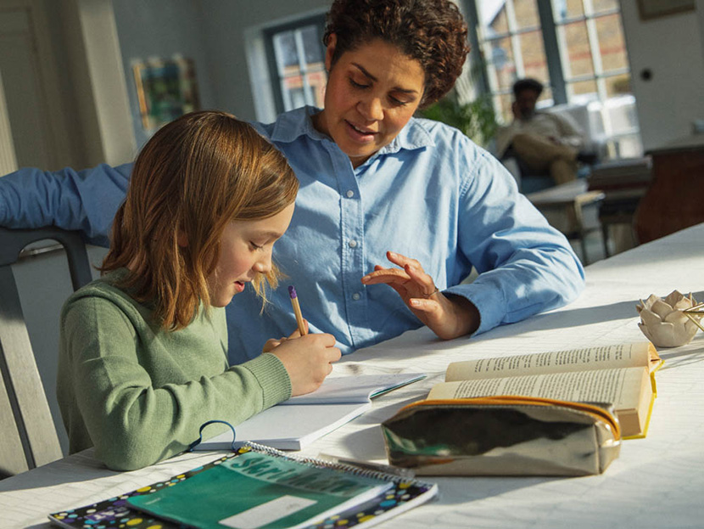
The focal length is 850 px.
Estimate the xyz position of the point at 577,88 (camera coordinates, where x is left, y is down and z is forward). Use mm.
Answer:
(-2184, -1703, 8289)

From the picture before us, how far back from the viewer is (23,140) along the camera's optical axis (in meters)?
5.10

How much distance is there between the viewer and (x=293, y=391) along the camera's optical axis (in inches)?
43.0

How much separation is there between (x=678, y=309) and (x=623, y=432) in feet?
1.15

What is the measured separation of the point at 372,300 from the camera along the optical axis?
158 cm

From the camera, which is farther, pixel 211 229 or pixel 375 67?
pixel 375 67

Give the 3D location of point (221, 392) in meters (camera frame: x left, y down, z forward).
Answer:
(0.15, 0.15, 1.00)

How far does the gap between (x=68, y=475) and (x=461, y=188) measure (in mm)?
957

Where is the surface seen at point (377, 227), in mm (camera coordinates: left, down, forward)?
(-47, -68, 1589)

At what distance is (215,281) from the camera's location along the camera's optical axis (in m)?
1.16

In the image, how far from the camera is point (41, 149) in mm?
5156

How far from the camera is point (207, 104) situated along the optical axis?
9250 millimetres

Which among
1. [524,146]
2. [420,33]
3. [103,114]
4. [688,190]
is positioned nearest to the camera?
[420,33]

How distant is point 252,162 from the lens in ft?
3.68

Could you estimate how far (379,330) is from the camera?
62.3 inches

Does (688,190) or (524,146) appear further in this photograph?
(524,146)

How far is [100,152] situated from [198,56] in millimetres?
4343

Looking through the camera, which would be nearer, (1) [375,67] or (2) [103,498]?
(2) [103,498]

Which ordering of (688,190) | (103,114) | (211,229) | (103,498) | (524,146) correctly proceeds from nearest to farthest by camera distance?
(103,498)
(211,229)
(688,190)
(103,114)
(524,146)

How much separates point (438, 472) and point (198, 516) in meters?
0.22

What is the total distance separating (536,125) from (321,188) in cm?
577

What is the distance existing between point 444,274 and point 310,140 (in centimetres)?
36

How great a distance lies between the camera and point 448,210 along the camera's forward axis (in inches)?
64.2
